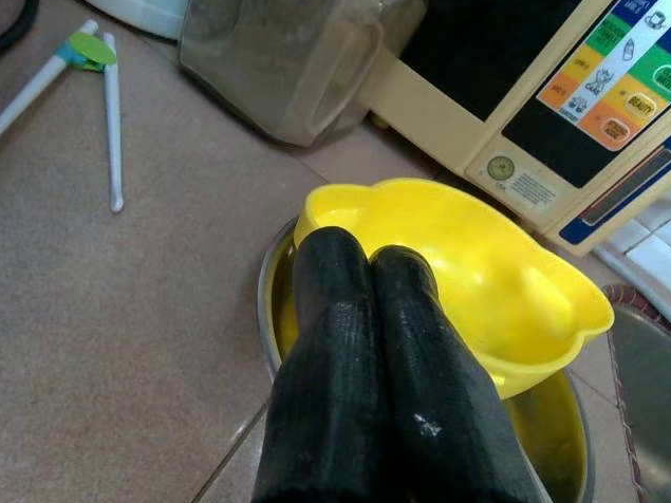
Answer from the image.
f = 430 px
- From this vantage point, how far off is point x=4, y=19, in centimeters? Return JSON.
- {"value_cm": 23}
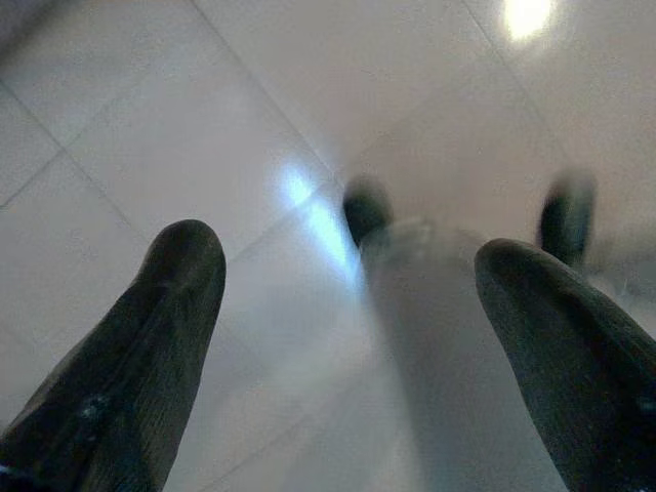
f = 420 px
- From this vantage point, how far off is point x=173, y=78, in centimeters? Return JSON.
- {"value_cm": 58}
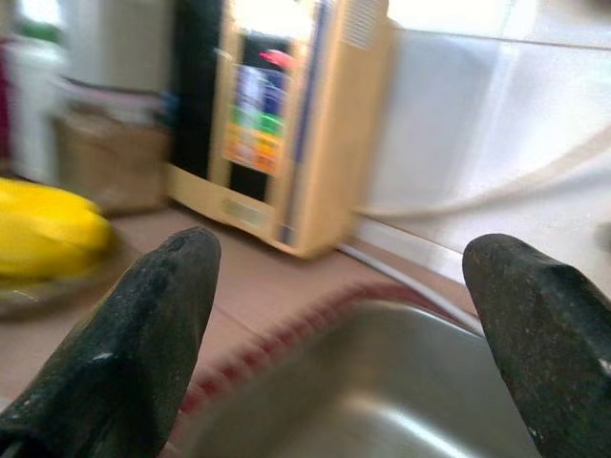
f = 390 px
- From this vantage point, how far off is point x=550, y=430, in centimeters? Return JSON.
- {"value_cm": 7}
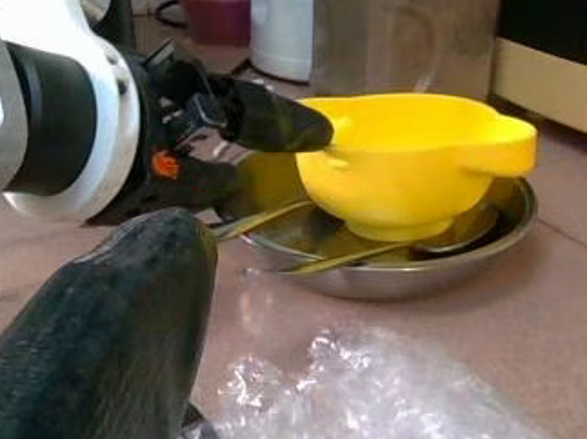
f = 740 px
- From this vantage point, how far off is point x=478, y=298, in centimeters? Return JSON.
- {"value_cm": 33}
